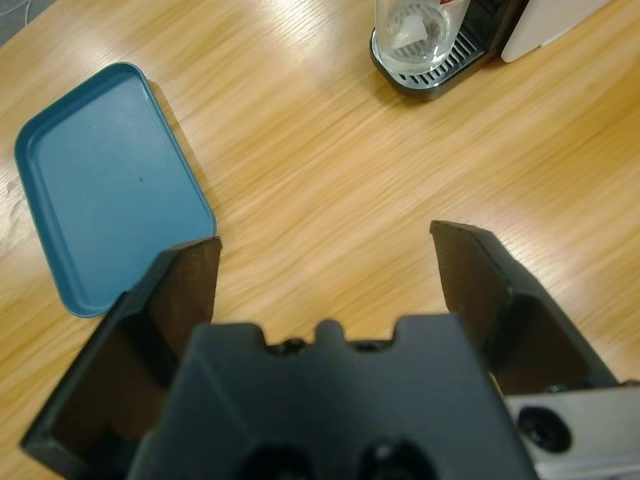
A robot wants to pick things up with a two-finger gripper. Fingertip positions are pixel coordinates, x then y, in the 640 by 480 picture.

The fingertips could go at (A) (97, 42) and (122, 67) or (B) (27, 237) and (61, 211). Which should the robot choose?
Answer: B

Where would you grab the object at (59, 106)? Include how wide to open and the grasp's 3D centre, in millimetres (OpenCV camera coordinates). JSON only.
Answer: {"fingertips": [[22, 199], [46, 184]], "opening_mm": 34, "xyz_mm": [-315, -72, 312]}

